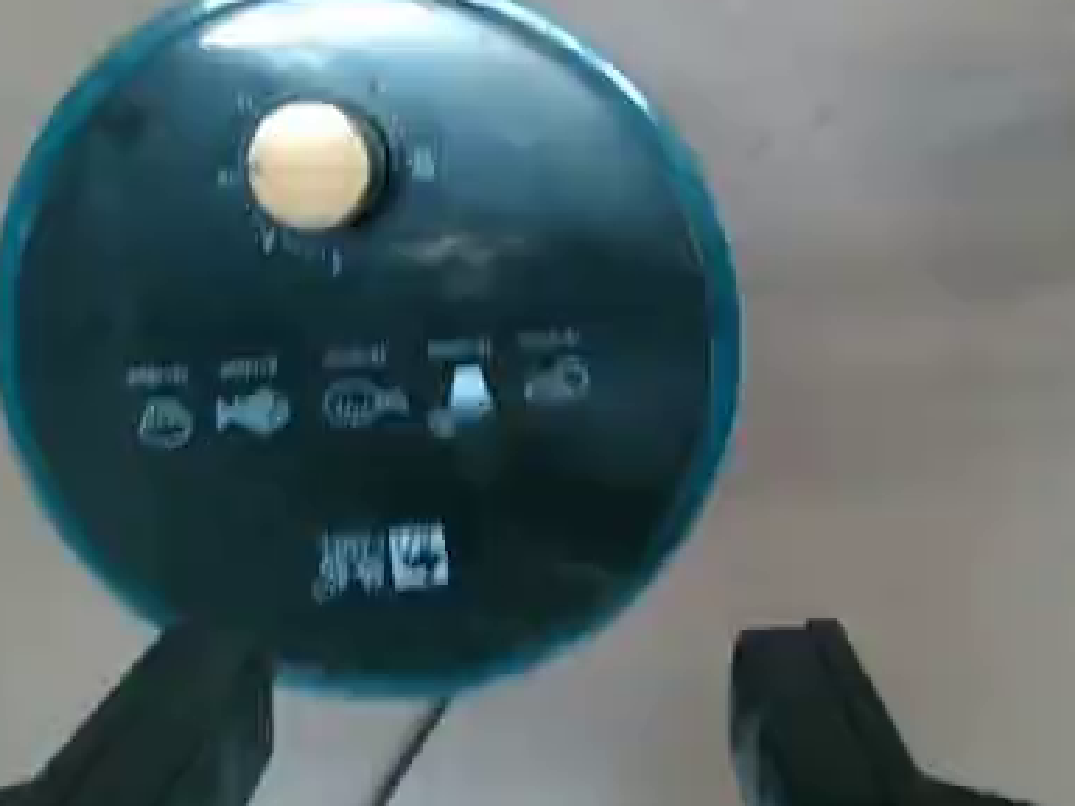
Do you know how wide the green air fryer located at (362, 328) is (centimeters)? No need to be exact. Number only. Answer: 21
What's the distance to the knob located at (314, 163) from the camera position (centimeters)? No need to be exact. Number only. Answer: 27
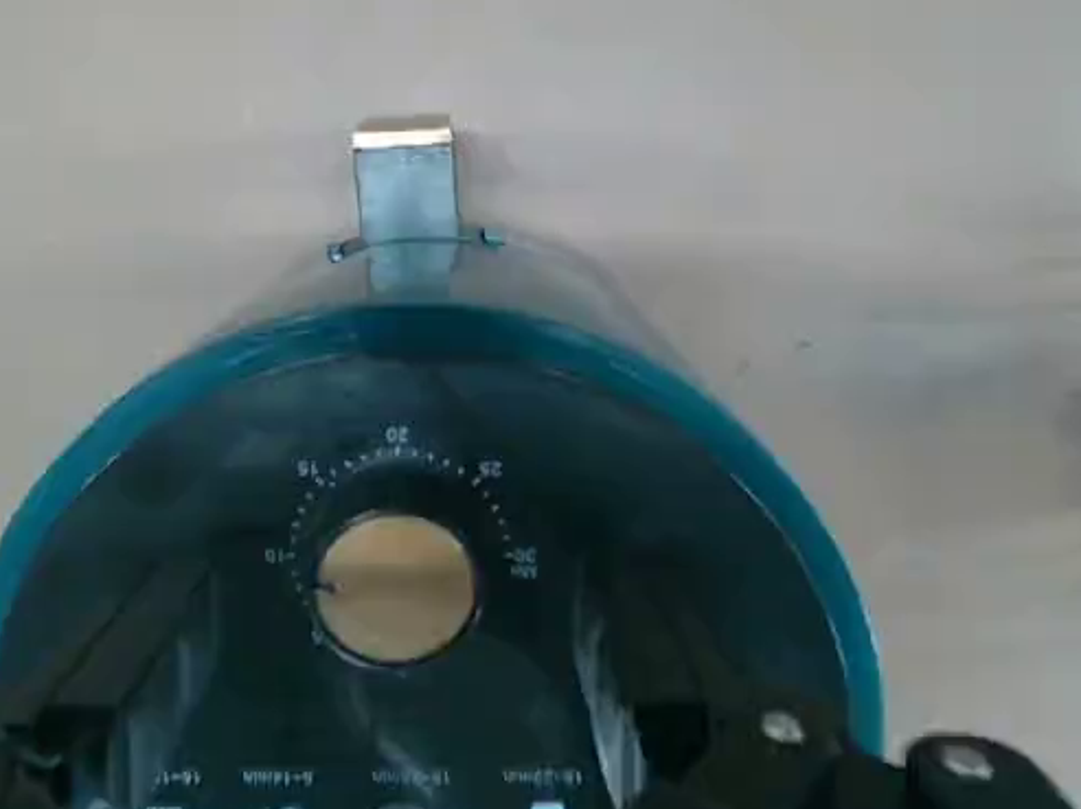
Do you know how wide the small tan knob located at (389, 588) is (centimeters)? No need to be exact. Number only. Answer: 3
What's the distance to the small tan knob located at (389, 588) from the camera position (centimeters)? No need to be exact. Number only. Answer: 16
